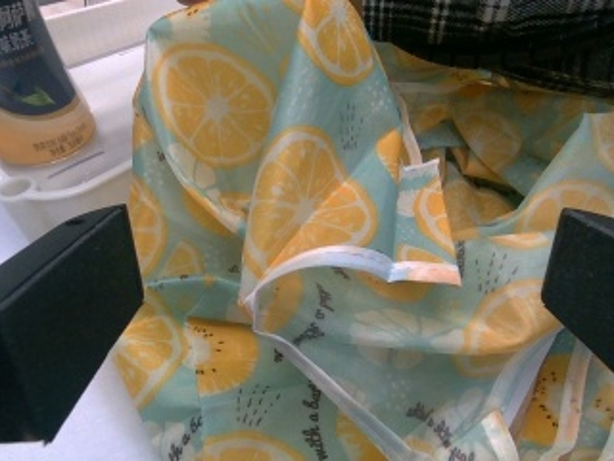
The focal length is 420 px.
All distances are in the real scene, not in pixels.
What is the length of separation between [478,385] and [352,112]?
10.5cm

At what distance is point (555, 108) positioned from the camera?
207mm

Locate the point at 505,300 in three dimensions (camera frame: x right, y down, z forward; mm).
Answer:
(69, 24, 143)

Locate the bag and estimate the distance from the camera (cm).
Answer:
(290, 193), 13.0 cm

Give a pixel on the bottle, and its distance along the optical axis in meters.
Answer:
(10, 87), 0.218 meters

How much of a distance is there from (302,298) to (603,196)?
0.425ft

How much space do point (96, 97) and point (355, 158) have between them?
0.26m

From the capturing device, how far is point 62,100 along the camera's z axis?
0.24m

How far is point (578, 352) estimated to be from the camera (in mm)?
156

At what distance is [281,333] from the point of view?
0.420 feet

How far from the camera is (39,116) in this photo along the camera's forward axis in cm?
23.1

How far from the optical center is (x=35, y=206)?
0.609 ft

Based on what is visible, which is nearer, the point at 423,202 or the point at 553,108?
the point at 423,202

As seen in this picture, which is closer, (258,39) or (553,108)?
(258,39)

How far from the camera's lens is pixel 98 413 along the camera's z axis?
15.5cm

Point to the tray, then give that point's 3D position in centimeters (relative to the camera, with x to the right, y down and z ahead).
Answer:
(60, 177), at (-14.5, -3.1, 24.6)

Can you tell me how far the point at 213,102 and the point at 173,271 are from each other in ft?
0.22

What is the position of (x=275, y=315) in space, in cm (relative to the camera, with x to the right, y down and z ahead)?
(-1.0, 2.6, 12.7)

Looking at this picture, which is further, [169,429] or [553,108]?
[553,108]

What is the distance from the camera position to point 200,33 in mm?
145
